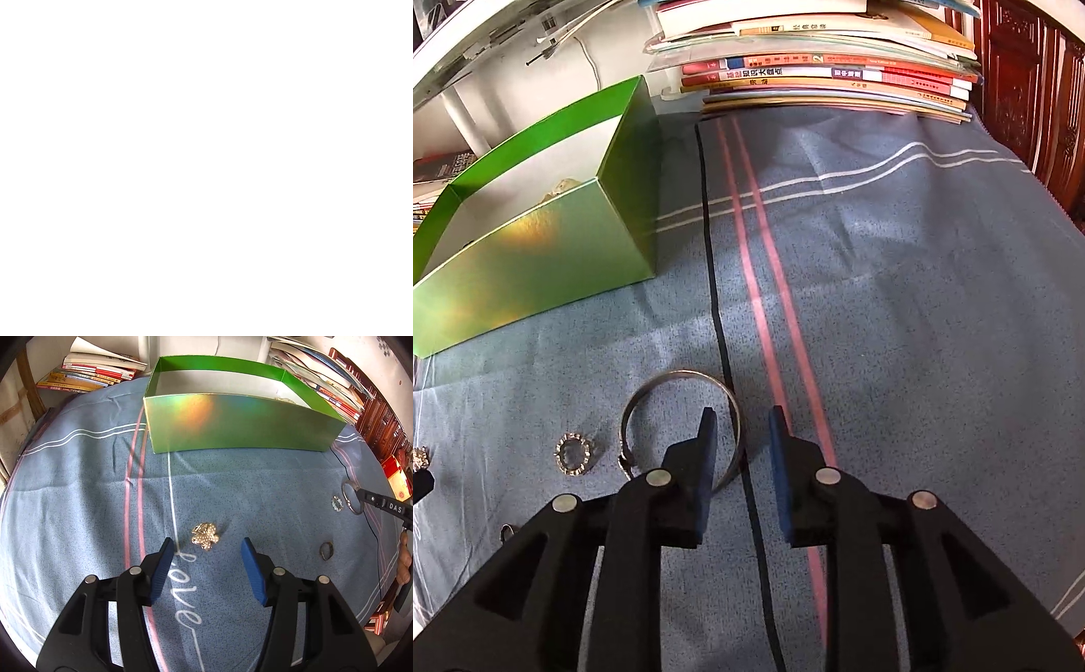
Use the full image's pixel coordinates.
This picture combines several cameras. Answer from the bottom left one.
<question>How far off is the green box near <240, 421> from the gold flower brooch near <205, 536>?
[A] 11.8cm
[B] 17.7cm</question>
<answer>[A] 11.8cm</answer>
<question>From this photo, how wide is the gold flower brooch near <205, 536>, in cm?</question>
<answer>2.3cm</answer>
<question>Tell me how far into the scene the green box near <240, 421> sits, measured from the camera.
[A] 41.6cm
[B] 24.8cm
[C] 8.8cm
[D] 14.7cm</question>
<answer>[D] 14.7cm</answer>
